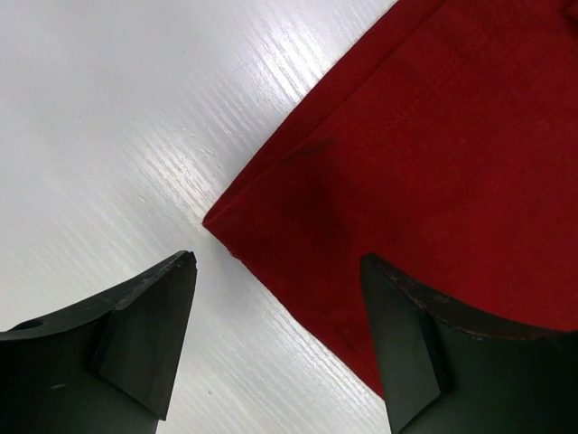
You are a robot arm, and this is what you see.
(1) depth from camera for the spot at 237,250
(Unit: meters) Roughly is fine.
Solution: Looks like 0.17m.
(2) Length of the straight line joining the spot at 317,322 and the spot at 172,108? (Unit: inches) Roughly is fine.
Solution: Around 5in, point to point.
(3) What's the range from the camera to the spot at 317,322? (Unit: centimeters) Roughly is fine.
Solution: Approximately 18cm.
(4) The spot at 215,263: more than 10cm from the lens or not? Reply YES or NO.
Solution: YES.
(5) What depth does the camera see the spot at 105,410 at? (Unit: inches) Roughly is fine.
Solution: It's about 3in away.
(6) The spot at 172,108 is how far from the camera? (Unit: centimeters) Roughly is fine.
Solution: I'd say 16cm.
